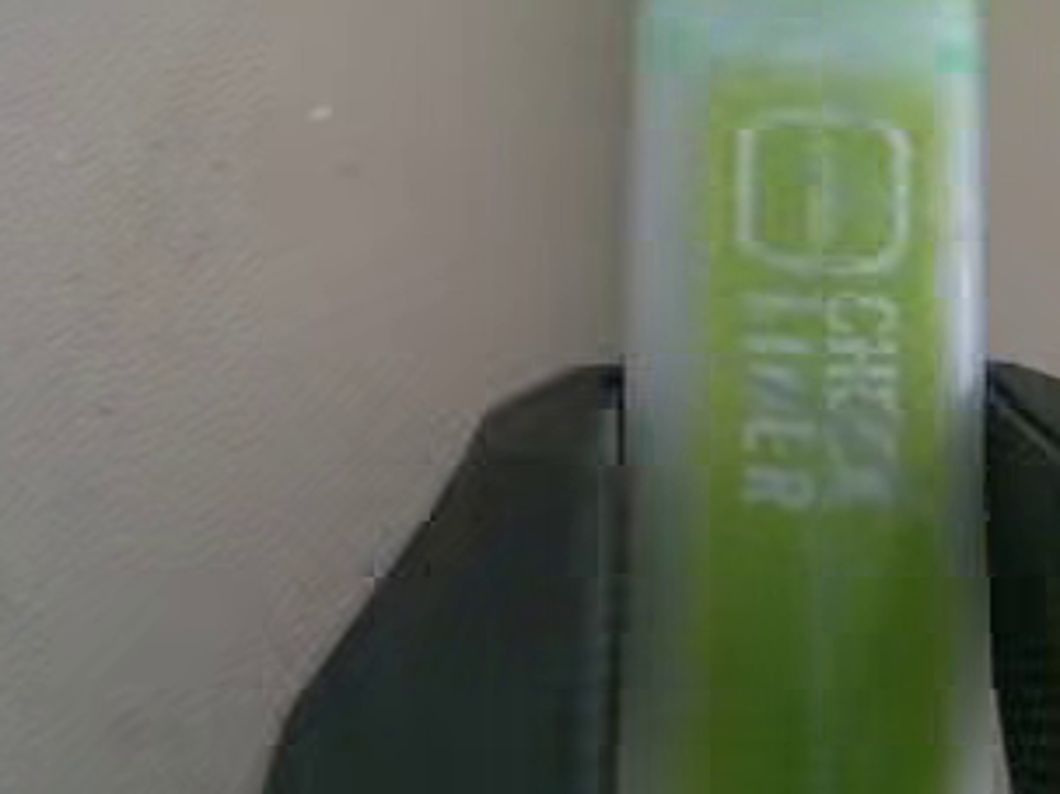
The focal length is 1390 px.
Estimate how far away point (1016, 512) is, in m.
0.086
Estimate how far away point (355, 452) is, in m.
0.101
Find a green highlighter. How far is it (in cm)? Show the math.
Location: (816, 264)
Opposite edges: (627, 355), (981, 355)
Size in the image = 981 − 627 = 354 px
Real size ≈ 2.4 cm
Depth = focal length × real size ÷ size in the image = 1390 × 2.4 ÷ 354 = 9.4 cm
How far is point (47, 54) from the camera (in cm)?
10.8
